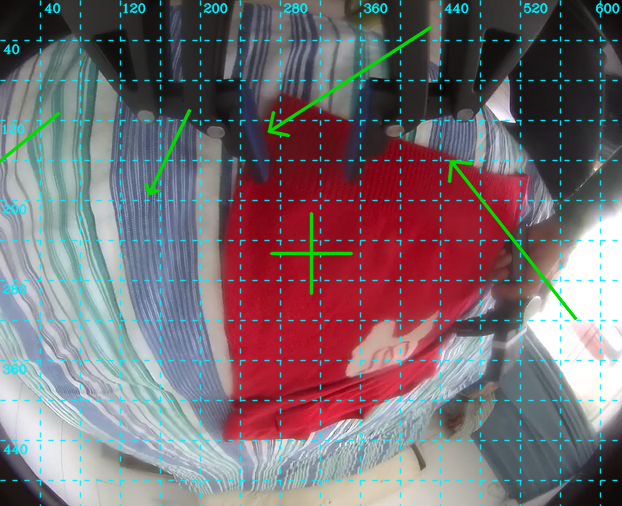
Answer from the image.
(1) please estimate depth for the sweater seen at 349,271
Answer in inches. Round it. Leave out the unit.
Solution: 6
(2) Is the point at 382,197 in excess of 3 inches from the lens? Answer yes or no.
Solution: yes
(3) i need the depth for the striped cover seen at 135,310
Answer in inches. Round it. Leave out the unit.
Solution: 5
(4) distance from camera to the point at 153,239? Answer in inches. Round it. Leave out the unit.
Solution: 5
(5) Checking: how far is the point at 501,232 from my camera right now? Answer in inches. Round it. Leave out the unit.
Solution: 8
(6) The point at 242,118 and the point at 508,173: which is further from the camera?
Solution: point at 508,173
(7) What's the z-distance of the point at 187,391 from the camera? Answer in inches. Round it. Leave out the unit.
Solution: 7
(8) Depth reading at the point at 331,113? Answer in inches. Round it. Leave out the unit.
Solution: 5
